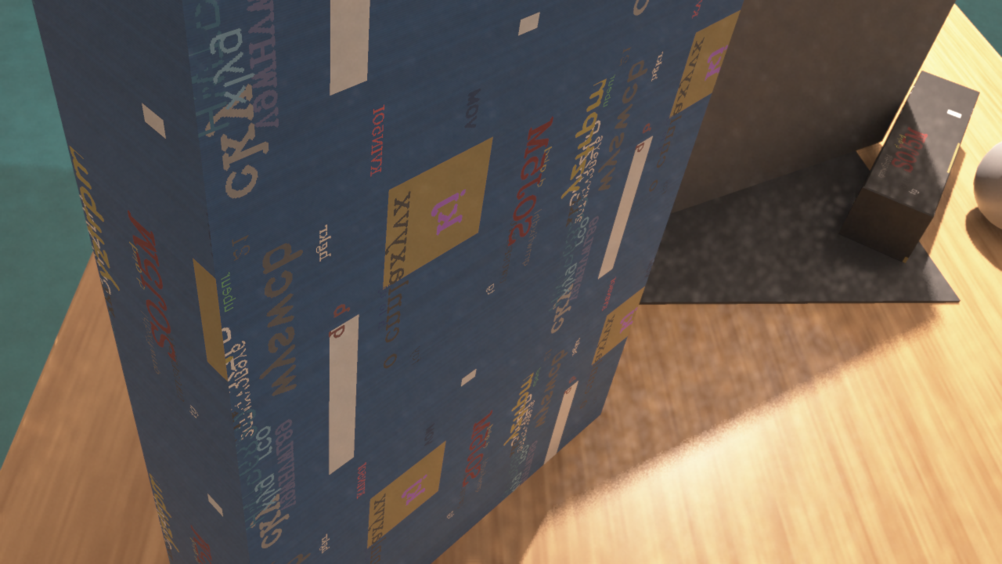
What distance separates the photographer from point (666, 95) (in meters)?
0.282

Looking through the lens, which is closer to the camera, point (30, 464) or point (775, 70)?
point (30, 464)

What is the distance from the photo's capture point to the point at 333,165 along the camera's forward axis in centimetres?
17.9

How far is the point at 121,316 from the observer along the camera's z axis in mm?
225

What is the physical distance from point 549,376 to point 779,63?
27.2 centimetres

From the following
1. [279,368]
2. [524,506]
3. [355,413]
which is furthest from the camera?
[524,506]

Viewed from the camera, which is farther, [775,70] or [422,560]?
[775,70]

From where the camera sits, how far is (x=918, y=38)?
0.583 metres

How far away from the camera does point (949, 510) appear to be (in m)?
0.423

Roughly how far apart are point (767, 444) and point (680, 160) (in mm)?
180

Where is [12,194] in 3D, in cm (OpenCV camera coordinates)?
(-97.0, -17.3, 176.2)

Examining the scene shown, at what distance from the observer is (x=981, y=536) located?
415 millimetres

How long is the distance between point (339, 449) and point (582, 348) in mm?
135

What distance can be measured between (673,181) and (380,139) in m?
0.170

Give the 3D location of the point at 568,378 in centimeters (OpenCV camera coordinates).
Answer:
(2.8, 4.0, 36.7)

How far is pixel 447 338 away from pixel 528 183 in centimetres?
5.2

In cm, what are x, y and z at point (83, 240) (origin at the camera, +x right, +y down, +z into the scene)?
(-79.9, -8.0, 169.9)

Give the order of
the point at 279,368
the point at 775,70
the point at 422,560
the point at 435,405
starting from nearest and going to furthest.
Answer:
the point at 279,368 < the point at 435,405 < the point at 422,560 < the point at 775,70

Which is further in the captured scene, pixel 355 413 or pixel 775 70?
pixel 775 70

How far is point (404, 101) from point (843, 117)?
489 mm

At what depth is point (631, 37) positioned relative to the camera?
0.243 metres

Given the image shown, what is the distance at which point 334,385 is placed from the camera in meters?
0.227

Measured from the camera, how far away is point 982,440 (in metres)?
0.458
